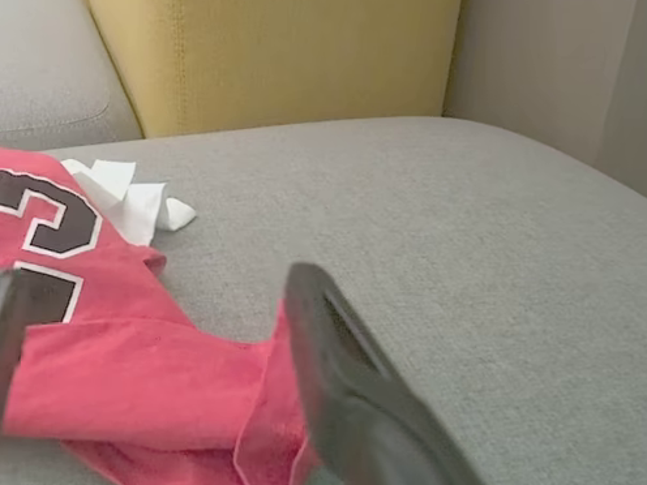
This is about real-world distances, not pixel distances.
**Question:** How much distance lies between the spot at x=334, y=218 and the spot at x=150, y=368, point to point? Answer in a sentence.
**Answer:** The 3D distance between the spot at x=334, y=218 and the spot at x=150, y=368 comes to 18.5 centimetres.

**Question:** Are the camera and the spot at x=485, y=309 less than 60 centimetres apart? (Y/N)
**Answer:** Y

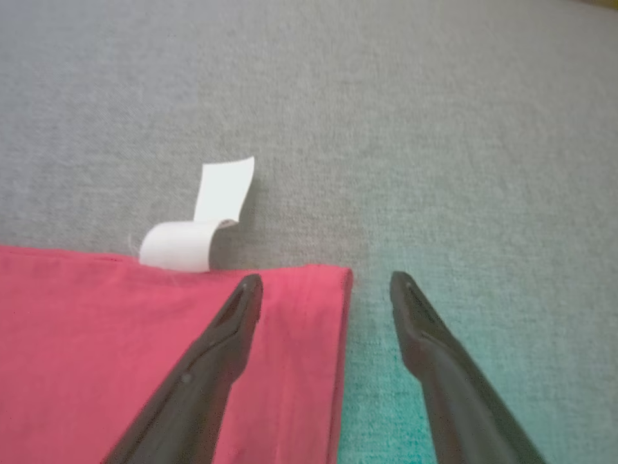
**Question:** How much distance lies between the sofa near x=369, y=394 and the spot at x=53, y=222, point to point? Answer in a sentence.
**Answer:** The 3D distance between the sofa near x=369, y=394 and the spot at x=53, y=222 comes to 14.6 centimetres.

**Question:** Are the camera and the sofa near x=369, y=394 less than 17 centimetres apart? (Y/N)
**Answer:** Y

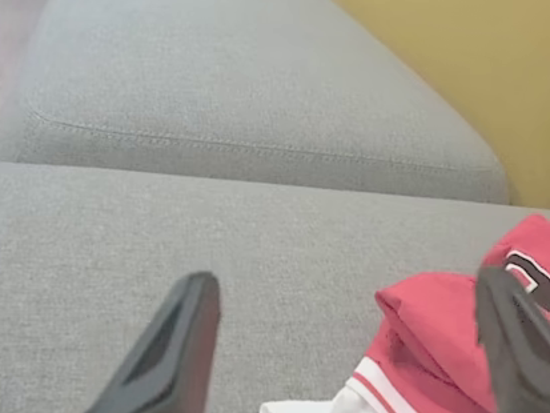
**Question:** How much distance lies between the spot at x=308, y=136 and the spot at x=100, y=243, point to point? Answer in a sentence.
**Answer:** The 3D distance between the spot at x=308, y=136 and the spot at x=100, y=243 comes to 34.8 centimetres.

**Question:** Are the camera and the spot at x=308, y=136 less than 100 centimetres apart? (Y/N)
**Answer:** Y

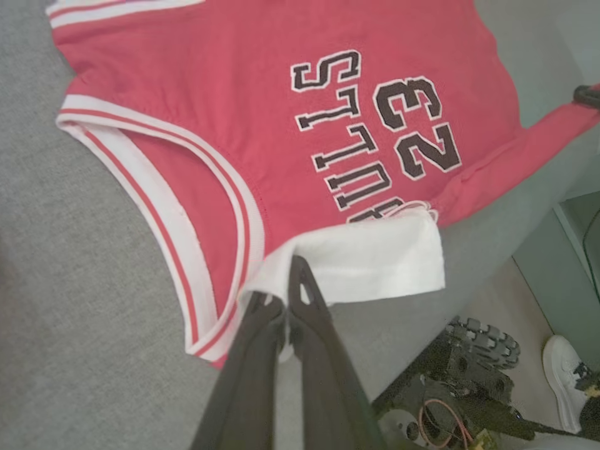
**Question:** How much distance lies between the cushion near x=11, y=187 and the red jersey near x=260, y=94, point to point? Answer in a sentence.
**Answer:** The 3D distance between the cushion near x=11, y=187 and the red jersey near x=260, y=94 comes to 15.9 centimetres.

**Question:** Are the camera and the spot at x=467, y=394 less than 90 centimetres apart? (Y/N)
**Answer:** Y

